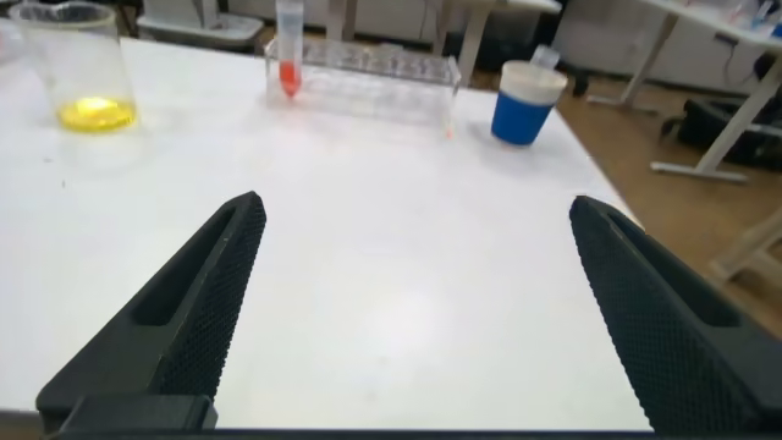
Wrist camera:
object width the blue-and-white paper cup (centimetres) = 6
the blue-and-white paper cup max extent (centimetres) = 10
